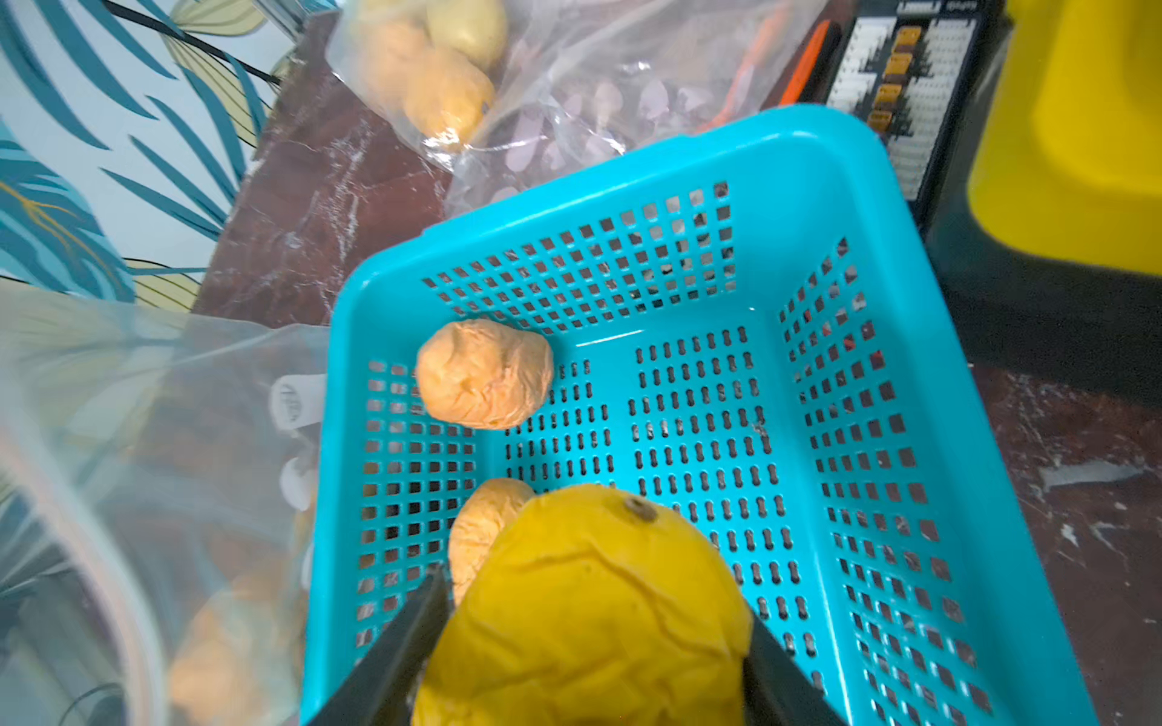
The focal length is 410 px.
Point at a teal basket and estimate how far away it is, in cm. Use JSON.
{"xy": [716, 273], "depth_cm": 22.7}
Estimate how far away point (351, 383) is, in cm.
21.9
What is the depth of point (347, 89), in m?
0.468
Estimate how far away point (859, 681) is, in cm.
18.5
